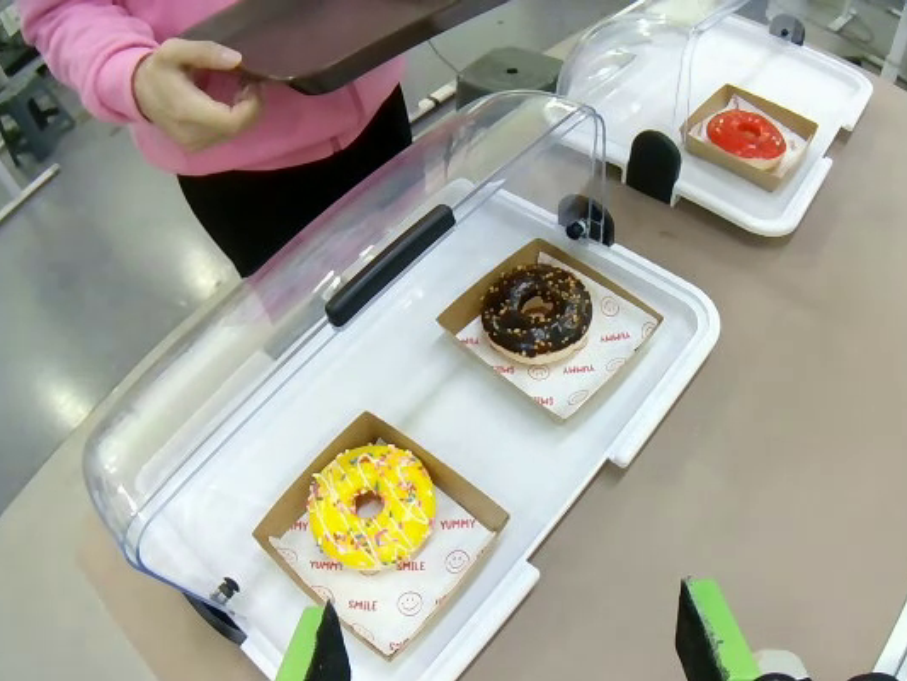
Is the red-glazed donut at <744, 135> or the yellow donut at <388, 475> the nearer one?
The yellow donut

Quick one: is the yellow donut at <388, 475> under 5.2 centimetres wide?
No

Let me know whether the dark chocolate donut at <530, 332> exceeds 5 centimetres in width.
Yes

